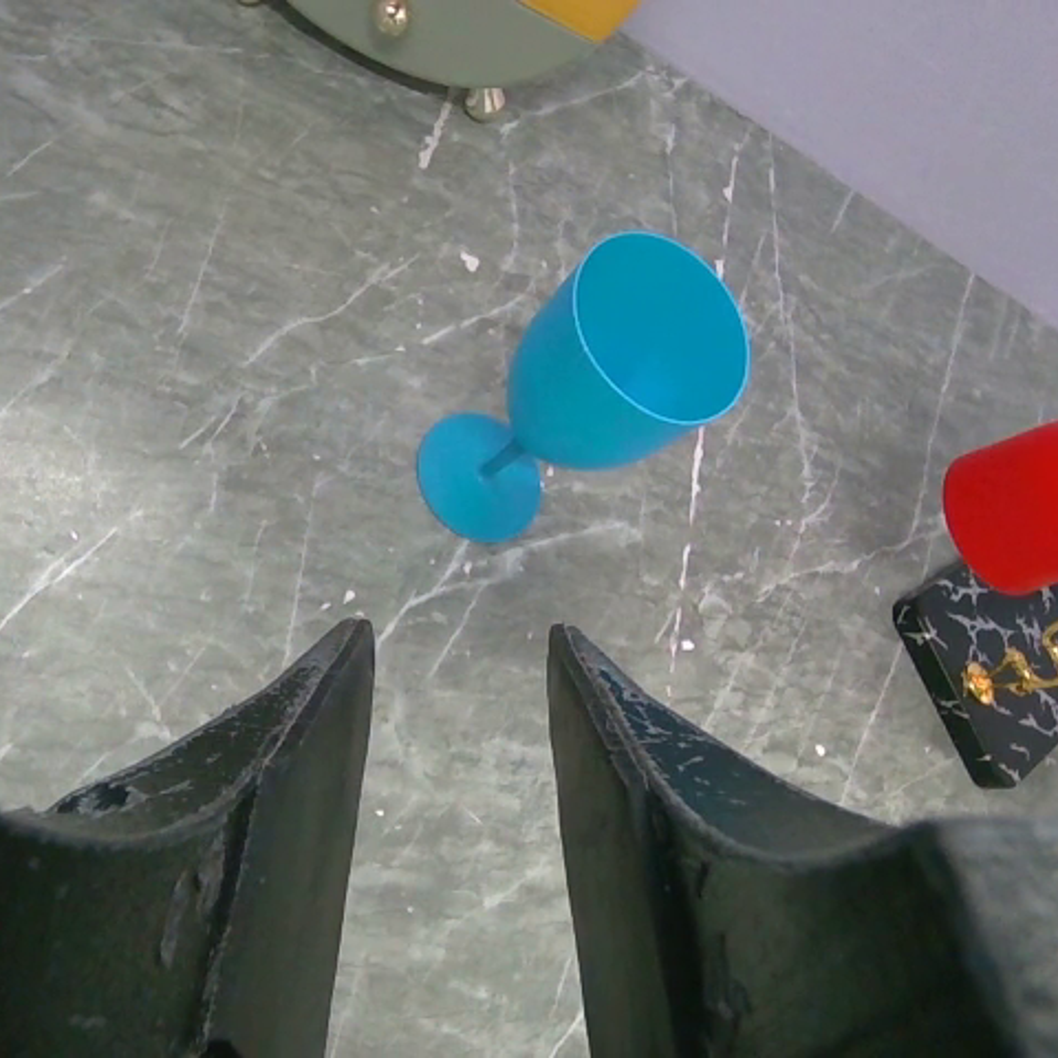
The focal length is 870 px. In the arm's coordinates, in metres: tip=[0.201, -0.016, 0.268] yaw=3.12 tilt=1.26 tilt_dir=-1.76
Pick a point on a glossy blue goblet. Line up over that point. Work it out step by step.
Glossy blue goblet: at (629, 364)
Where the gripper would land: (203, 763)
Error right in the image ≈ 0.149 m
Error up in the image ≈ 0.173 m
Image right, in the arm's axes = (cos(yaw), sin(yaw)) = (cos(3.12), sin(3.12)) = (-1.000, 0.022)
Image up, in the arm's axes = (-sin(yaw), cos(yaw)) = (-0.022, -1.000)
Move = error right × image right + error up × image up = 0.149 × (-1.000, 0.022) + 0.173 × (-0.022, -1.000) = (-0.153, -0.170) m
New position = tip + move = (0.201, -0.016) + (-0.153, -0.170) = (0.048, -0.186) m
Distance to move = √((-0.153)² + (-0.170)²) = 0.229 m
Lined up before moving (within 0.02 m)? 0.229 ≥ 0.02, so no
